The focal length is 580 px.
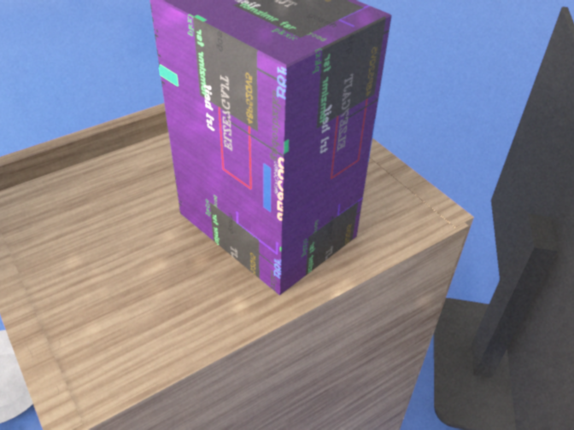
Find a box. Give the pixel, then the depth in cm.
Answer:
(272, 123), 26.0 cm

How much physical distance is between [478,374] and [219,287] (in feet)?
2.02

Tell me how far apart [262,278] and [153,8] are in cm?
16.0

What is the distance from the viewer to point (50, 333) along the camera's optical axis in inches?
12.42

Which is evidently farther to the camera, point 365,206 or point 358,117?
point 365,206

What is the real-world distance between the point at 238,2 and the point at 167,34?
1.56 inches

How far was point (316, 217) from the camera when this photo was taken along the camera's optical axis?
0.32 m

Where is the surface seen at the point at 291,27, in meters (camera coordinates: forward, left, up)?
(0.258, -0.002, 0.083)

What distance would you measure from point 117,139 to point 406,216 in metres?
0.26

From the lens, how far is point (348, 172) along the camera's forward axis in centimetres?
32.0

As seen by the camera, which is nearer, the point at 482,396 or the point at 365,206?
the point at 365,206

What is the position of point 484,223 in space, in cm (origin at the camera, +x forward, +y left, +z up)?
(108.3, -36.4, -1.5)

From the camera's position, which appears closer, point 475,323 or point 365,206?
point 365,206

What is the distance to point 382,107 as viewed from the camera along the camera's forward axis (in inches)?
53.20

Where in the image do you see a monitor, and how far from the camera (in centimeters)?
[556, 273], 65.1 centimeters

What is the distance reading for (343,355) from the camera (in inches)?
15.65

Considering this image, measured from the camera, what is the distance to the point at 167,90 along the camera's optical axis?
31.4 centimetres

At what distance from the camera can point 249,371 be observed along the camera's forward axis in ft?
1.10

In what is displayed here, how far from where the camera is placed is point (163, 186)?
1.330 ft
